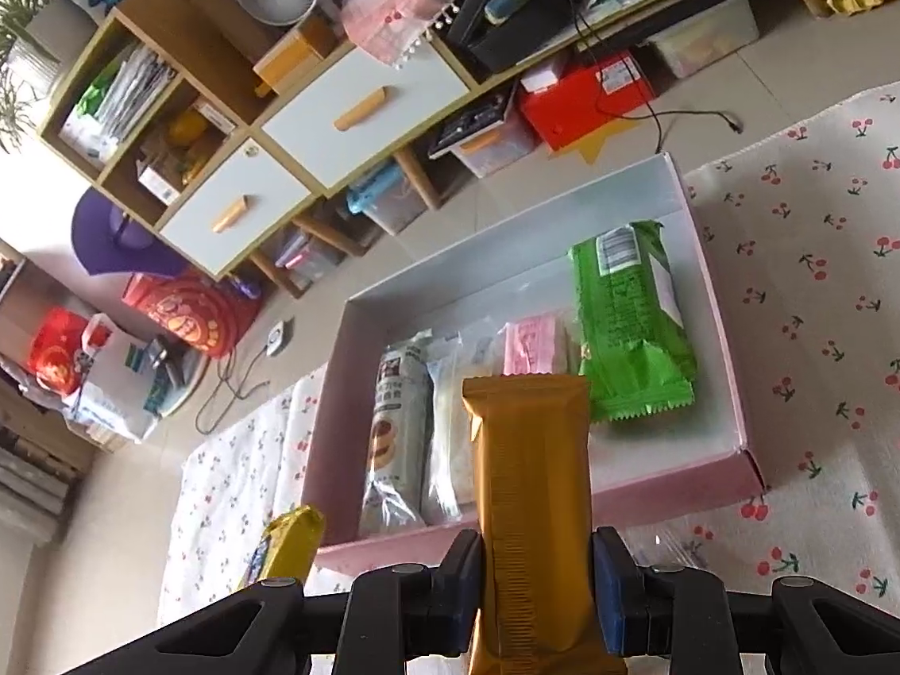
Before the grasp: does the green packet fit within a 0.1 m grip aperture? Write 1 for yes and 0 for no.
1
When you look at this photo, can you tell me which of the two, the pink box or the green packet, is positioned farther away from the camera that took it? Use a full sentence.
Of the pink box and the green packet, the one with the larger depth is the pink box.
